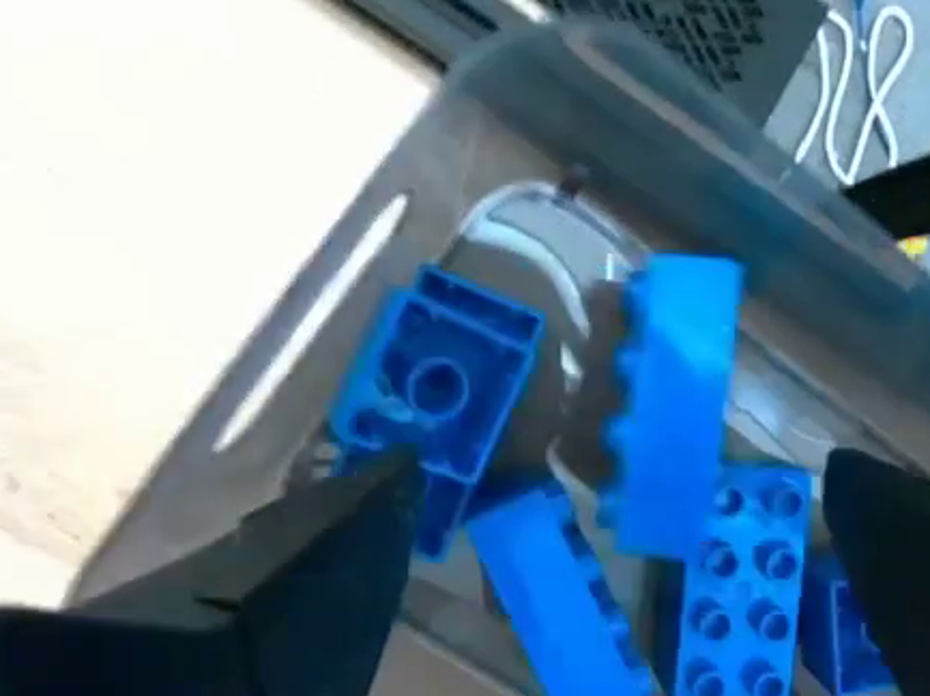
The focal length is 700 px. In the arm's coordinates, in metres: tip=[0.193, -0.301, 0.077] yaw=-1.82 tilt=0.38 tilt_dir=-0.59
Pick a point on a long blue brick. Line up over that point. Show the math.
Long blue brick: pixel (437, 379)
Spot straight below the gripper: (564, 418)
Error right in the image: about -0.032 m
Error up in the image: about 0.012 m
Image right, in the arm's axes = (cos(yaw), sin(yaw)) = (cos(-1.82), sin(-1.82)) = (-0.247, -0.969)
Image up, in the arm's axes = (-sin(yaw), cos(yaw)) = (0.969, -0.247)
Move = error right * image right + error up * image up = -0.032 * (-0.247, -0.969) + 0.012 * (0.969, -0.247) = (0.020, 0.028) m
Goal = tip + move = (0.193, -0.301) + (0.020, 0.028) = (0.213, -0.273) m
Length of the move = sqrt(0.020^2 + 0.028^2) = 0.034 m
Lined up already (within 0.02 m)? 0.034 >= 0.02, so no
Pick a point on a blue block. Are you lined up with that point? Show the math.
Blue block: pixel (675, 359)
Spot straight below the gripper: (564, 418)
Error right in the image: about 0.020 m
Error up in the image: about 0.016 m
Image right, in the arm's axes = (cos(yaw), sin(yaw)) = (cos(-1.82), sin(-1.82)) = (-0.247, -0.969)
Image up, in the arm's axes = (-sin(yaw), cos(yaw)) = (0.969, -0.247)
Move = error right * image right + error up * image up = 0.020 * (-0.247, -0.969) + 0.016 * (0.969, -0.247) = (0.011, -0.023) m
Goal = tip + move = (0.193, -0.301) + (0.011, -0.023) = (0.204, -0.324) m
Length of the move = sqrt(0.011^2 + (-0.023)^2) = 0.025 m
Lined up (within 0.02 m)? 0.025 >= 0.02, so no
